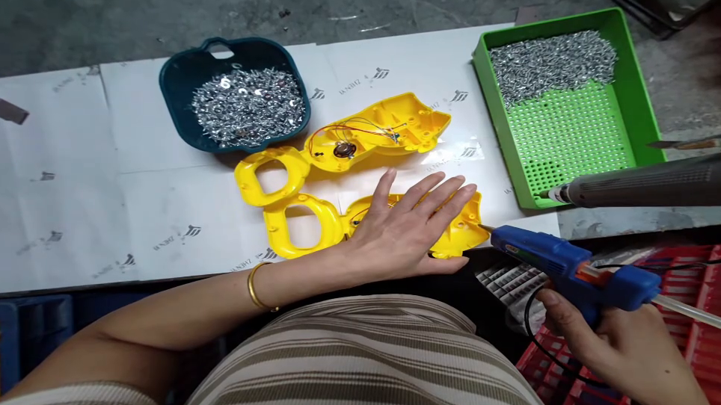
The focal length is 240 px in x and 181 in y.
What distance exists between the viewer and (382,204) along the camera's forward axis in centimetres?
22.8

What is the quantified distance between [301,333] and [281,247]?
11.4 centimetres

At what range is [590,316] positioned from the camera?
146 millimetres

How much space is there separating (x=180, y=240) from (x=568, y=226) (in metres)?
0.465

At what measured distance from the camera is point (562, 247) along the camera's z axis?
15.0cm

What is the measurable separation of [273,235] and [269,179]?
0.093 meters

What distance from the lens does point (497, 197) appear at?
264 millimetres

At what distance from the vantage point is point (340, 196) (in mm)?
295

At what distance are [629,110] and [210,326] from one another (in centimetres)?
49.4

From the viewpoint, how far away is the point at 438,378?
0.145 meters

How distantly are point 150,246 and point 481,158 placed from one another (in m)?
0.420

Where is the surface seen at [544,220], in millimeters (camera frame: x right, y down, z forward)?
(217, 27, 253)

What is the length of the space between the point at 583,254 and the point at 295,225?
278 millimetres

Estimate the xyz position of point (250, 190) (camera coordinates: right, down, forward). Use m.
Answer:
(-0.110, -0.015, 0.272)

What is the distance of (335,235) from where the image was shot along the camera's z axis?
262 mm

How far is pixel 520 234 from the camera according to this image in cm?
18.2

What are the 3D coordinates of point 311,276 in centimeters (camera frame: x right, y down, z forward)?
(-4.0, 8.3, 20.8)

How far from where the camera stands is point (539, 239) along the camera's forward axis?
164 mm
